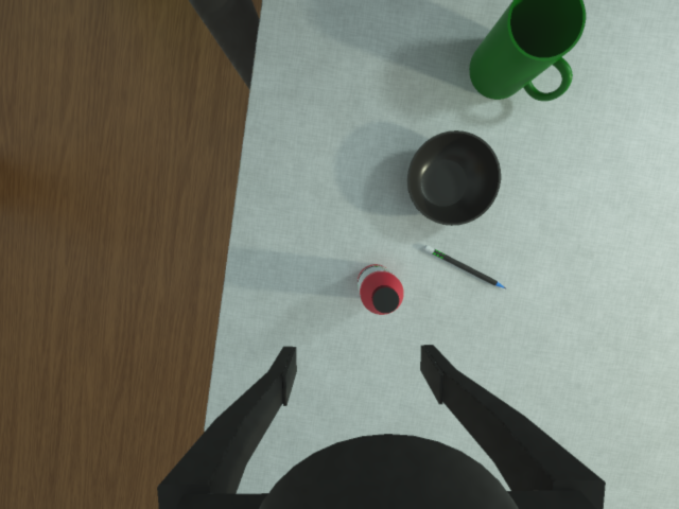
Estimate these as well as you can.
**Question:** Roughly how far is the bottle @ (380, 290) from the mug @ (536, 37) in the actual scene? (in cm) Number only.
**Answer:** 38.4

**Question:** What is the depth value of the bowl @ (454, 178)? (in cm) Number only.
**Answer:** 40.9

**Question:** Can you measure the pen @ (463, 266) to the bowl @ (454, 178)? (in cm) Number only.
**Answer:** 12.8

**Question:** Check whether the distance from the camera to the pen @ (463, 266) is below 30 cm. Yes or no?
**Answer:** no

